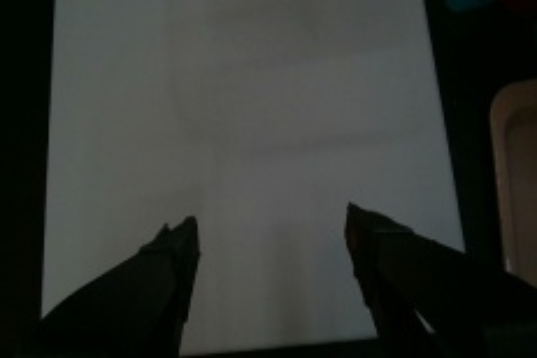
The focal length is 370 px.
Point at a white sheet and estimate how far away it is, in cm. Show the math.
Pixel: (235, 98)
Edge pixels: (49, 120), (442, 120)
Apparent size = 442 - 49 = 393 px
True size ≈ 26.6 cm
Depth = focal length · true size / apparent size = 370 · 26.6 / 393 = 25.0 cm
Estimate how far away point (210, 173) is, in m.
0.24
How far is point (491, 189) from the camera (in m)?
0.21
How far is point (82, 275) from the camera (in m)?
0.24
